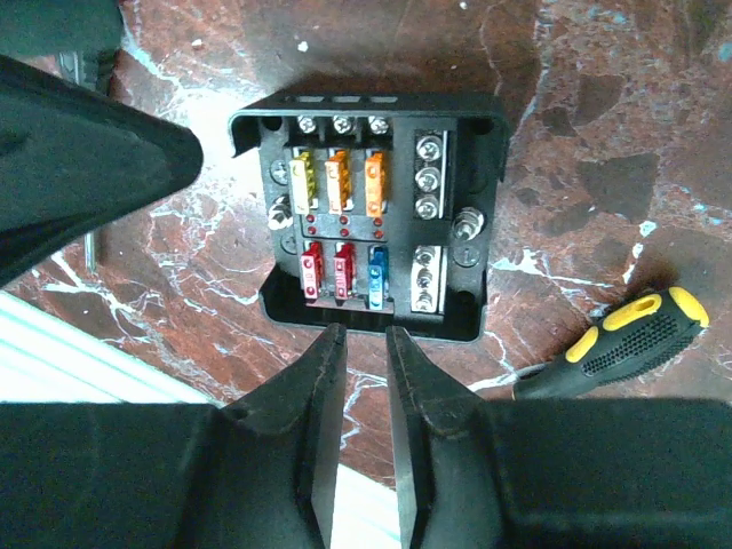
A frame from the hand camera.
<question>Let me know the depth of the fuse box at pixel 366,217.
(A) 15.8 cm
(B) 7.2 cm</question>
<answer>A</answer>
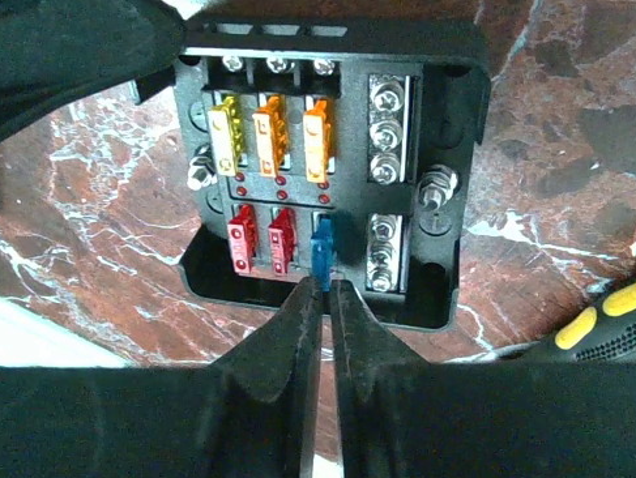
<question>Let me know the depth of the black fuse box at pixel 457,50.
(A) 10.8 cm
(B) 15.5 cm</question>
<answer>A</answer>
